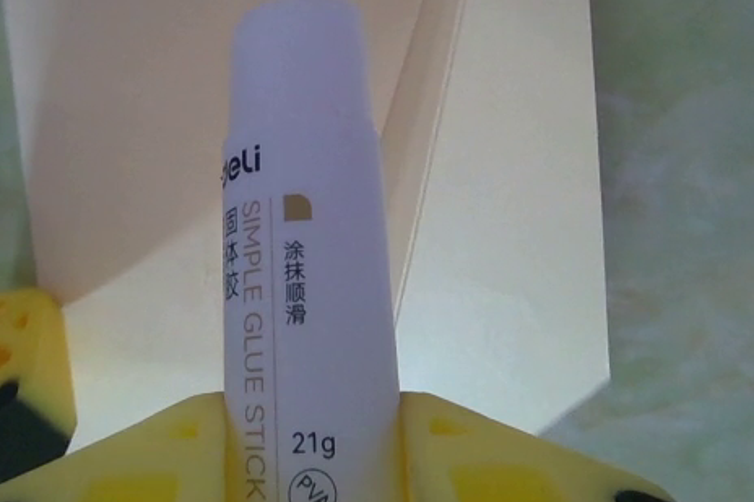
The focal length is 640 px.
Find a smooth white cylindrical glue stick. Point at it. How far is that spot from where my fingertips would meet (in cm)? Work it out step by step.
Where the fingertips would meet: at (315, 427), depth ≈ 9.3 cm
Smooth white cylindrical glue stick: at (316, 458), depth ≈ 7.8 cm
Forward = object depth - fingertip depth = 7.8 - 9.3 = -1.5 cm
Right of the fingertips ≈ 0.0 cm
Down from the fingertips ≈ -0.2 cm
Straight-line distance = √(forward² + right² + down²) = √((-1.5)² + 0.0² + (-0.2)²) = 1.5 cm
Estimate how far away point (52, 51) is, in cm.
15.9
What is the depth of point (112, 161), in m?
0.172
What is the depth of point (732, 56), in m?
0.149
